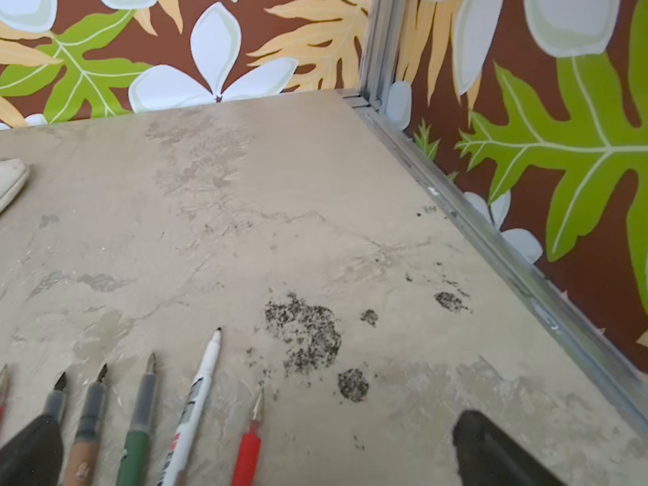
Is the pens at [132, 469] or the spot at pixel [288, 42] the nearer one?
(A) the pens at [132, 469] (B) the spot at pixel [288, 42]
(A)

